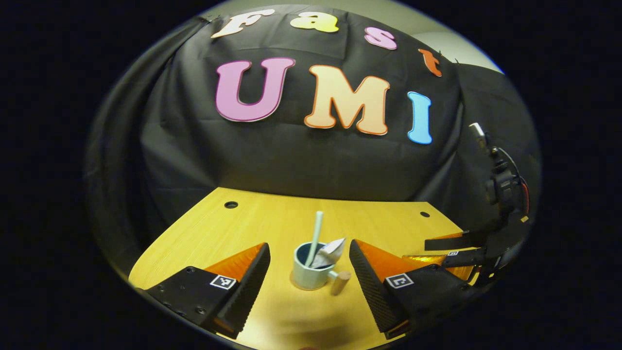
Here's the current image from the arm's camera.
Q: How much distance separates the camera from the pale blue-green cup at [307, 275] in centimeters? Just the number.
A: 20.6
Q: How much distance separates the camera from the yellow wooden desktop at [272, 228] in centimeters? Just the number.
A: 41.6
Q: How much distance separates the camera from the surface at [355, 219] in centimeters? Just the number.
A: 54.7
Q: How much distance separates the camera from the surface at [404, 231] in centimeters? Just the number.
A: 48.2
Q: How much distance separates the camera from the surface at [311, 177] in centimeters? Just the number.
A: 63.7
